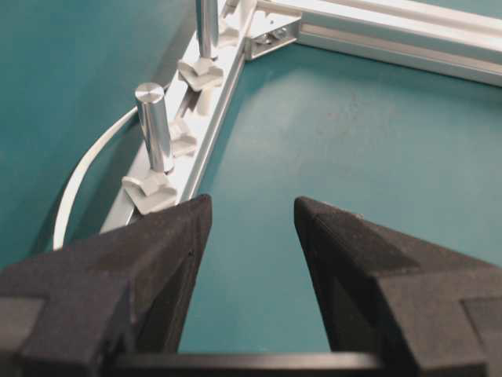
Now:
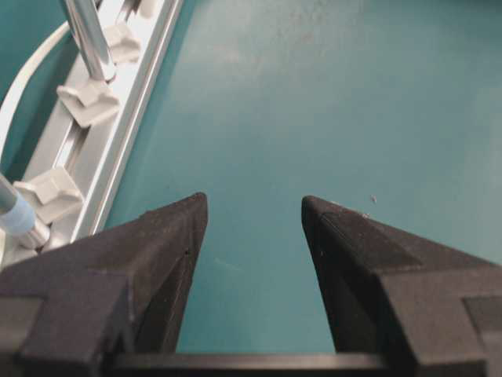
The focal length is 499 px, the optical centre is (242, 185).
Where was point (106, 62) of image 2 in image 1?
[167, 155]
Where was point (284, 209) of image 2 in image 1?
hidden
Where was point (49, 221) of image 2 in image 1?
hidden
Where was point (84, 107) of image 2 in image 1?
[145, 197]
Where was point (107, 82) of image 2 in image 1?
[166, 174]
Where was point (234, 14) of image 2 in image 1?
[277, 113]
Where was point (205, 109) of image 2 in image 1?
[249, 199]
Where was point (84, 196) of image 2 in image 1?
hidden
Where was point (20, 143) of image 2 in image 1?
[80, 224]
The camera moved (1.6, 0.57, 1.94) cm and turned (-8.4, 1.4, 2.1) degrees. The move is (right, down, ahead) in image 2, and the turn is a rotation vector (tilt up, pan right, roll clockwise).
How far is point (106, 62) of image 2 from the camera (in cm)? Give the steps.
In image 1: (167, 155)
Lens distortion: small
Without the rotation = (167, 155) rotated by (8.4, -1.4, -2.1) degrees = (150, 83)
Shift in x = 150 - 106 = 44 px
Pixels from centre = 150 - 242 = -92 px
Depth = (focal length × move right - pixels from centre × move ahead) / shift = (499 × 1.6 - (-92) × 1.94) / 44 = (798.4 - (-178.48)) / 44 = 976.88 / 44 = 22.2 cm
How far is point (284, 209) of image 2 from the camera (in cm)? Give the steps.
In image 1: hidden, so can't triangulate
Estimated depth ≈ 23.5 cm
